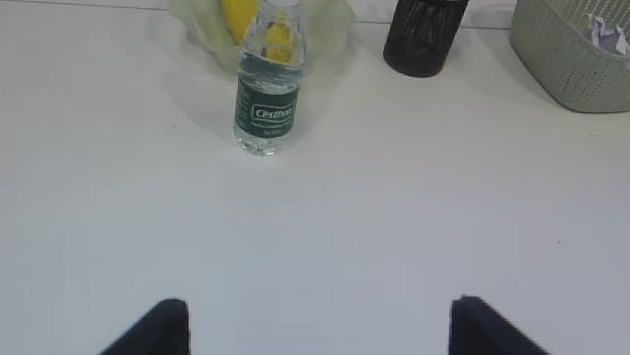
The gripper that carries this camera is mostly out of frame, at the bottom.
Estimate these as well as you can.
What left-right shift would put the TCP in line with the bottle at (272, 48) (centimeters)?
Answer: 3.7 cm left
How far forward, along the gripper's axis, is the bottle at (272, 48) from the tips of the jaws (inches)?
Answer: 15.3 in
